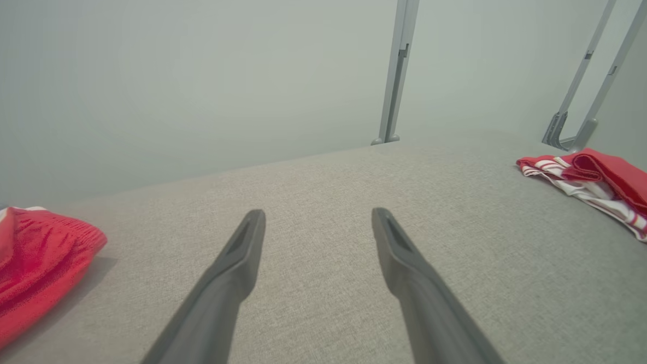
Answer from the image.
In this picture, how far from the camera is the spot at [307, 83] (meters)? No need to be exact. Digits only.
0.69
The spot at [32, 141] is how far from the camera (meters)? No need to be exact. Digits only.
0.51
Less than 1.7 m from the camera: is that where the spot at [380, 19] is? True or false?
True.
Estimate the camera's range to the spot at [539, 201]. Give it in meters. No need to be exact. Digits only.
0.32
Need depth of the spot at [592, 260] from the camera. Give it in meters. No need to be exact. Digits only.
0.24
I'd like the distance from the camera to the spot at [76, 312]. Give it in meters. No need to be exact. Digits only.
0.18
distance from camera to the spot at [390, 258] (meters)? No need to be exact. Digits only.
0.08
